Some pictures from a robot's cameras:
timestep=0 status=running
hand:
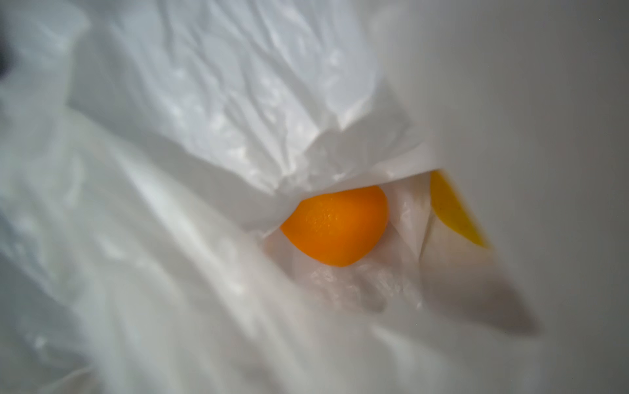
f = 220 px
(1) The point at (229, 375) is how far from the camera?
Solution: 0.078 meters
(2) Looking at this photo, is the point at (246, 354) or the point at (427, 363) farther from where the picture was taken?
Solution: the point at (246, 354)
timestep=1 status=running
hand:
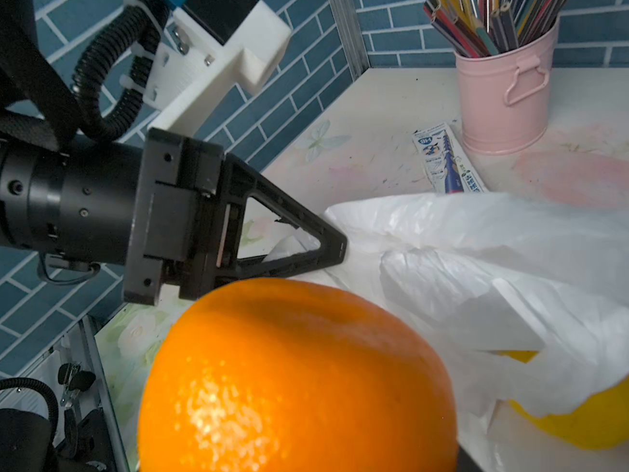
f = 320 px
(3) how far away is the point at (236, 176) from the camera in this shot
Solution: 0.156 meters
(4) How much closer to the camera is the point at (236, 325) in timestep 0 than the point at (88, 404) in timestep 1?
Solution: 0.300 meters
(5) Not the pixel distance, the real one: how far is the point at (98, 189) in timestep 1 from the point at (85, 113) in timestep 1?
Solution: 0.030 meters
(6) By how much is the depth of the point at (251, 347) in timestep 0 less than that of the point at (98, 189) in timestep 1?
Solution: 0.044 meters
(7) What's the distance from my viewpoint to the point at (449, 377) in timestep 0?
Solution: 0.064 meters
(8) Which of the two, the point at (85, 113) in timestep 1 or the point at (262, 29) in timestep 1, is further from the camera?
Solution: the point at (262, 29) in timestep 1
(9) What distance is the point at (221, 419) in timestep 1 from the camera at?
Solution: 0.055 meters
